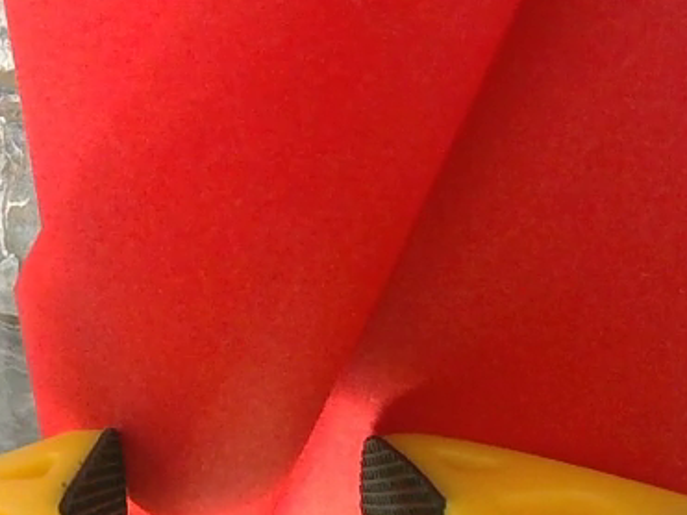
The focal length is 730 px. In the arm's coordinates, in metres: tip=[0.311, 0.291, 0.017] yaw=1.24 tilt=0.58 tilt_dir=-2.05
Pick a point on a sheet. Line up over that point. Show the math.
Sheet: at (393, 110)
Going straight down, the gripper lands at: (255, 458)
Error right in the image: about 0.016 m
Error up in the image: about 0.048 m
Image right, in the arm's axes = (cos(yaw), sin(yaw)) = (cos(1.24), sin(1.24)) = (0.325, 0.946)
Image up, in the arm's axes = (-sin(yaw), cos(yaw)) = (-0.946, 0.325)
Move = error right * image right + error up * image up = 0.016 * (0.325, 0.946) + 0.048 * (-0.946, 0.325) = (-0.040, 0.031) m
Goal = tip + move = (0.311, 0.291) + (-0.040, 0.031) = (0.271, 0.322) m
Distance to move = sqrt((-0.040)^2 + 0.031^2) = 0.051 m
Lined up before moving (within 0.02 m)? 0.051 >= 0.02, so no
